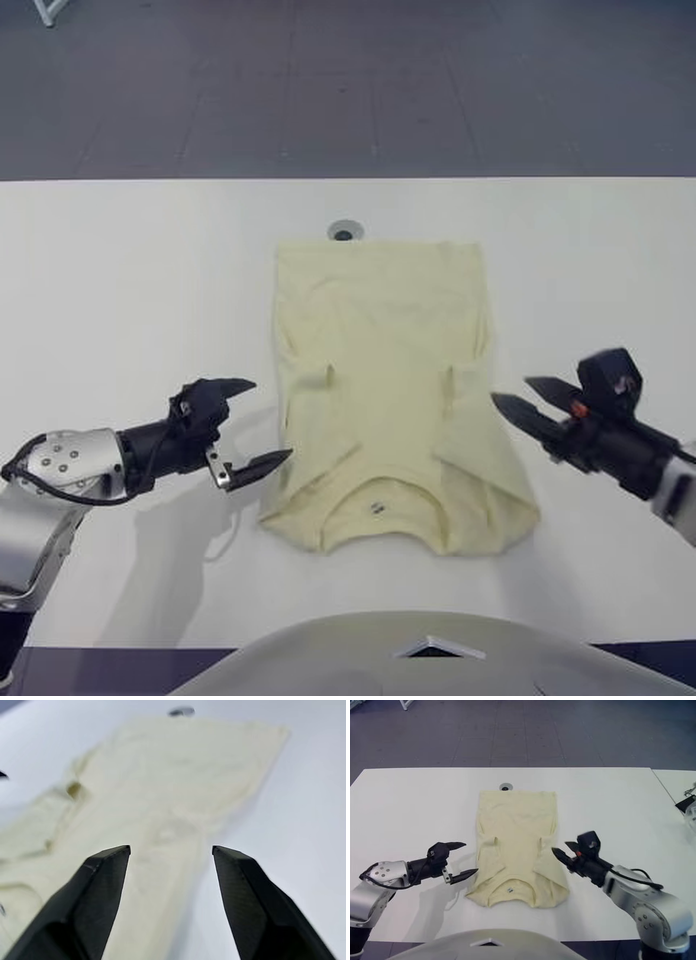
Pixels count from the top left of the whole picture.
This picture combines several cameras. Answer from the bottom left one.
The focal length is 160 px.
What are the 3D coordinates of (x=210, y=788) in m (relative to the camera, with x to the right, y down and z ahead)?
(0.049, -0.066, 0.215)

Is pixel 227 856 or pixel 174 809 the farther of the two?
pixel 174 809

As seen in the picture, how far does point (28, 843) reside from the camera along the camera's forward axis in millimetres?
224

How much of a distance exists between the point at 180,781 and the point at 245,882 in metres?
0.197

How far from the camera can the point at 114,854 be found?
0.081m

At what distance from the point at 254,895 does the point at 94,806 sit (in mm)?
235

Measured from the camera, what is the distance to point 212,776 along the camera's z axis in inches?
8.90

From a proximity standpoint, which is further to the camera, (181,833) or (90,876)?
(181,833)

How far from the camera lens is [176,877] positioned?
0.523 feet

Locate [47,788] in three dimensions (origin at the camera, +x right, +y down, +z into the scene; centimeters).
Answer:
(-21.0, -8.4, 27.4)

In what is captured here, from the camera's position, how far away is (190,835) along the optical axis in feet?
0.598

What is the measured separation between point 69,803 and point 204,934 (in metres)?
0.250

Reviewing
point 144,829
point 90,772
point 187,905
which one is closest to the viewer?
point 187,905

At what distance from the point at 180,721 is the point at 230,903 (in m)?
0.356

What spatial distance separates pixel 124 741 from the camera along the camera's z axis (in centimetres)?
31.5

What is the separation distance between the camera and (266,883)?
6.1cm

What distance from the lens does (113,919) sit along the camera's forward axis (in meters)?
0.079
